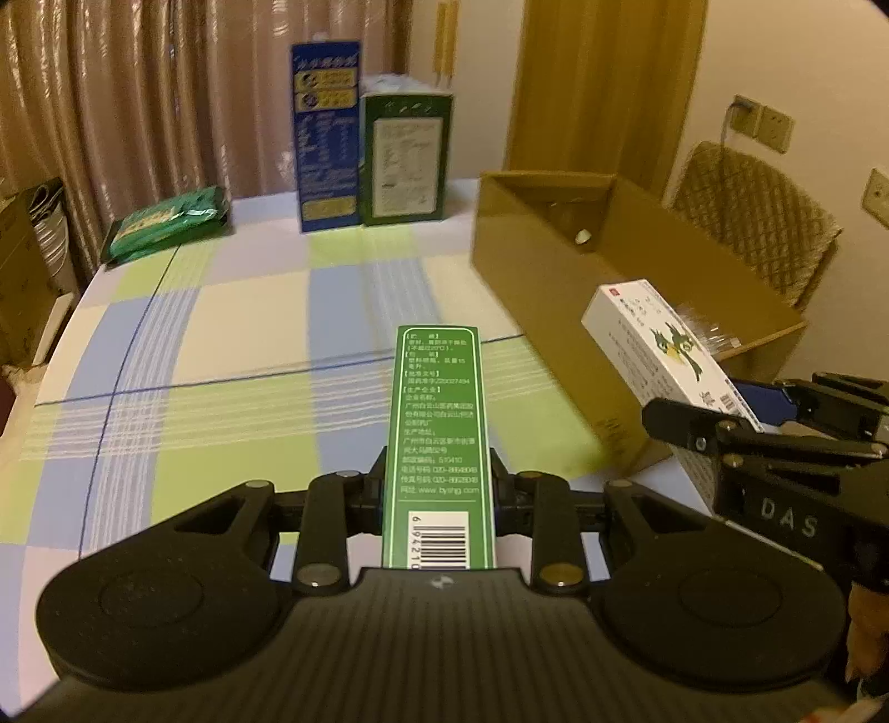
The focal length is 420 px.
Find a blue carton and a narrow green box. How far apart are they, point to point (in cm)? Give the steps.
Blue carton: at (325, 69), depth ≈ 41.9 cm
Narrow green box: at (439, 500), depth ≈ 10.5 cm
Gap across the image ≈ 42.6 cm
Depth gap = 41.9 − 10.5 = 31.4 cm
Straight-line distance = √(gap across the image² + depth gap²) = √(42.6² + 31.4²) = 52.9 cm
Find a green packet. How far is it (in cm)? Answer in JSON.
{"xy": [199, 214], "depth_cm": 52.2}
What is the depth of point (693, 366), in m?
0.17
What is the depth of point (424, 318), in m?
0.45
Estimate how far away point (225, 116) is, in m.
1.12
